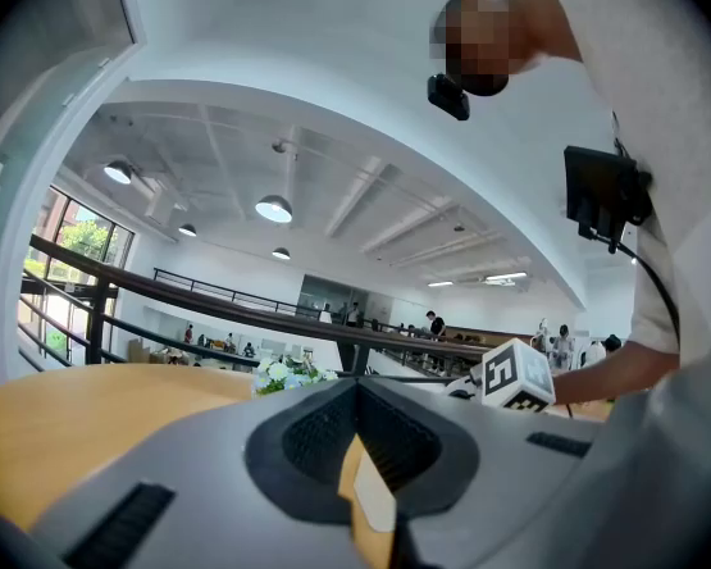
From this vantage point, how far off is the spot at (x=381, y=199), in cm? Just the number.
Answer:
384.2
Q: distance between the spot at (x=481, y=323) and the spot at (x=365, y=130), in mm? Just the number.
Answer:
6040
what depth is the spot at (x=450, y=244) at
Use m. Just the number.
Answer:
4.573
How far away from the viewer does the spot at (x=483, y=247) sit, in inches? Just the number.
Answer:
166.4
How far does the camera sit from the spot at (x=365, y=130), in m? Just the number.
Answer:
0.936
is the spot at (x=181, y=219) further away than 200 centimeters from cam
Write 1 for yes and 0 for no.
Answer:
1
